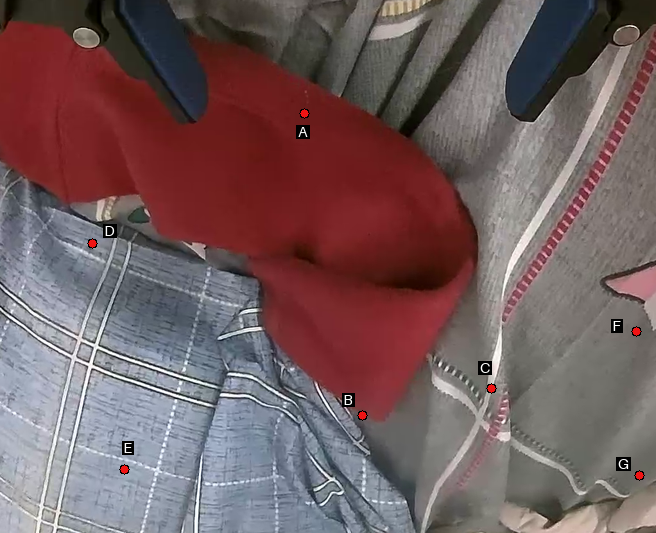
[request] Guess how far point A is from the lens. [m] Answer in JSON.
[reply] {"value_m": 0.152}
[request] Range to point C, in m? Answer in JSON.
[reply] {"value_m": 0.160}
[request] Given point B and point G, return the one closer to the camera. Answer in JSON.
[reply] {"value": "point G"}
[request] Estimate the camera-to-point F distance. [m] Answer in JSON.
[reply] {"value_m": 0.119}
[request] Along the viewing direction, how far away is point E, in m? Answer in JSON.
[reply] {"value_m": 0.257}
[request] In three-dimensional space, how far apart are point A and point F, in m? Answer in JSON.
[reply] {"value_m": 0.160}
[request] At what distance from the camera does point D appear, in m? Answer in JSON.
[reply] {"value_m": 0.292}
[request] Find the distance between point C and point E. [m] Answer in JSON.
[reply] {"value_m": 0.275}
